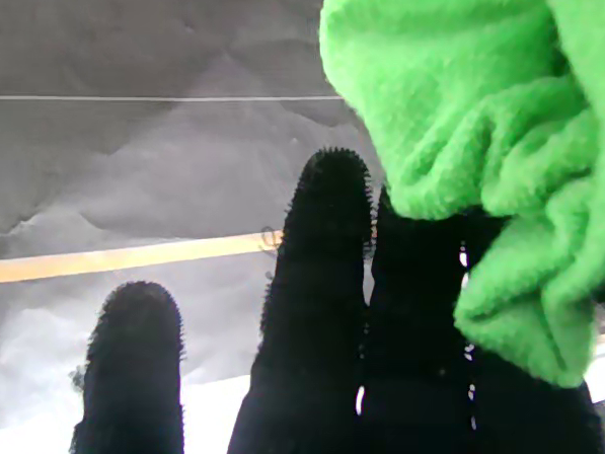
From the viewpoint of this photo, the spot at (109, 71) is 18.5in away.
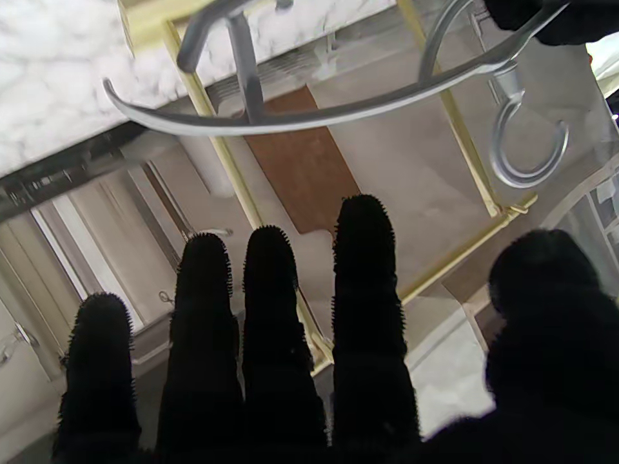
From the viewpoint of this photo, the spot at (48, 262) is 19.0in away.
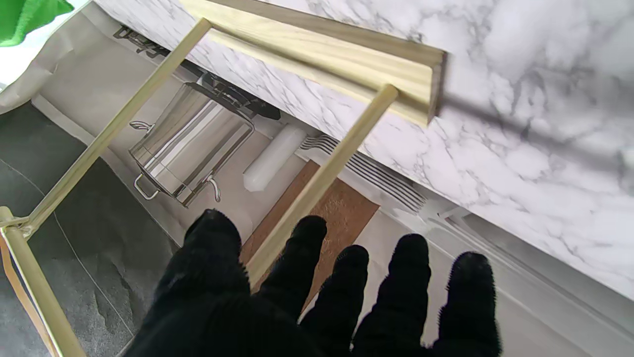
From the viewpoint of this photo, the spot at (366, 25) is 7.9in away.
